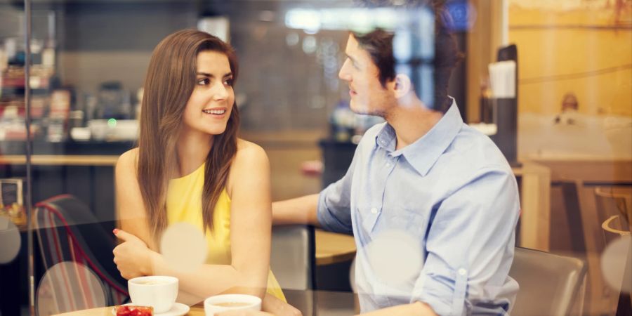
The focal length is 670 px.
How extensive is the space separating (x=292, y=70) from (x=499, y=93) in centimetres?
506

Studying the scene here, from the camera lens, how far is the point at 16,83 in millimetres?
2164

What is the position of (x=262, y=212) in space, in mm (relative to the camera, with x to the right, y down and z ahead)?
(-123, 126, 1544)

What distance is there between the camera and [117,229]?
5.40ft

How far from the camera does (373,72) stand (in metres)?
1.41

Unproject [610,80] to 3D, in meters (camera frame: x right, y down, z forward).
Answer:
(0.75, -0.20, 1.69)

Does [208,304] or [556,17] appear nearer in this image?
[208,304]

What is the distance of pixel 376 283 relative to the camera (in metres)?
1.48

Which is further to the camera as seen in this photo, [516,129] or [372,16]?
[516,129]

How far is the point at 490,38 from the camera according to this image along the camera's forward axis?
2395mm

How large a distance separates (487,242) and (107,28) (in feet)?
19.5

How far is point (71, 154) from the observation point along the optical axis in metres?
2.38

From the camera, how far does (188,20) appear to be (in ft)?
10.6

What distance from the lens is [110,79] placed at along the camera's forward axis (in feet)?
16.3

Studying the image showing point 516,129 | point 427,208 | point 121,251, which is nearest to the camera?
point 427,208

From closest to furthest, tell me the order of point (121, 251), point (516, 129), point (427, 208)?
point (427, 208)
point (121, 251)
point (516, 129)

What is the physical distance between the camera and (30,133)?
6.23ft

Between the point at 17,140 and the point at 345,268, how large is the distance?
117 cm

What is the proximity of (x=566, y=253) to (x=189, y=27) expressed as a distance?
3.59 ft

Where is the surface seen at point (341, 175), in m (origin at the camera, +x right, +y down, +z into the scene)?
(0.06, 0.04, 1.63)

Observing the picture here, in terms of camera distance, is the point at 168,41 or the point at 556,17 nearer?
the point at 168,41

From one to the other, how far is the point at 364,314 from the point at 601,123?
2.77ft

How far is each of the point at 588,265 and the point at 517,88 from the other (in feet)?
2.85
